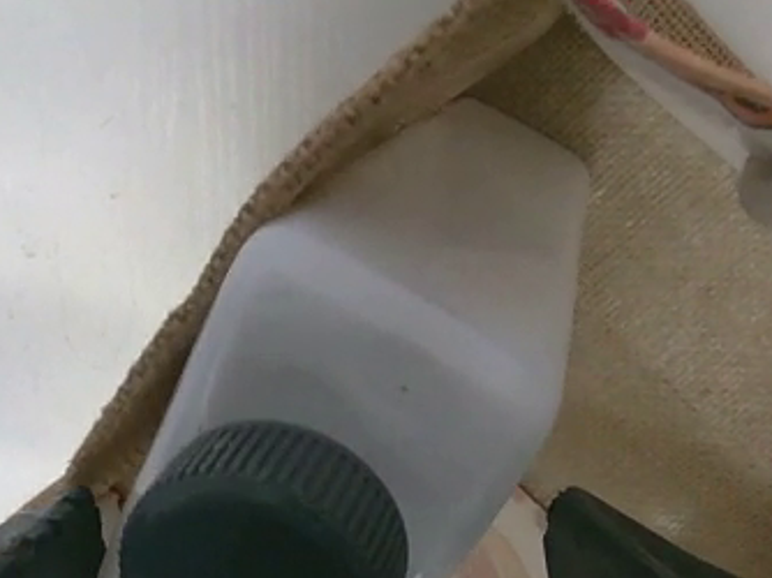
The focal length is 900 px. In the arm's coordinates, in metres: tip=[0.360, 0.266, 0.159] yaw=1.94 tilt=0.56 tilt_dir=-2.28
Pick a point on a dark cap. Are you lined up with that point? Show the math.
Dark cap: at (264, 562)
Spot straight below the gripper: (325, 505)
Offset right in the picture ≈ 0.004 m
Offset up in the picture ≈ 0.014 m, ignoring height (the point only appears below the landing spot because of the viewpoint)
Picture right, in the arm's axes = (cos(yaw), sin(yaw)) = (cos(1.94), sin(1.94)) = (-0.361, 0.933)
Picture up, in the arm's axes = (-sin(yaw), cos(yaw)) = (-0.933, -0.361)
Move = offset right × picture right + offset up × picture up = 0.004 × (-0.361, 0.933) + 0.014 × (-0.933, -0.361) = (-0.015, -0.001) m
New position = tip + move = (0.360, 0.266) + (-0.015, -0.001) = (0.345, 0.265) m
Length of the move = √((-0.015)² + (-0.001)²) = 0.015 m
Lined up (within 0.02 m)? 0.015 < 0.02, so yes
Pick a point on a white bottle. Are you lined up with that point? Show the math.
White bottle: at (389, 334)
Spot straight below the gripper: (325, 505)
Offset right in the picture ≈ 0.015 m
Offset up in the picture ≈ 0.038 m
Picture right, in the arm's axes = (cos(yaw), sin(yaw)) = (cos(1.94), sin(1.94)) = (-0.361, 0.933)
Picture up, in the arm's axes = (-sin(yaw), cos(yaw)) = (-0.933, -0.361)
Move = offset right × picture right + offset up × picture up = 0.015 × (-0.361, 0.933) + 0.038 × (-0.933, -0.361) = (-0.041, 0.000) m
New position = tip + move = (0.360, 0.266) + (-0.041, 0.000) = (0.319, 0.266) m
Length of the move = √((-0.041)² + 0.000²) = 0.041 m
Lined up (within 0.02 m)? 0.041 ≥ 0.02, so no
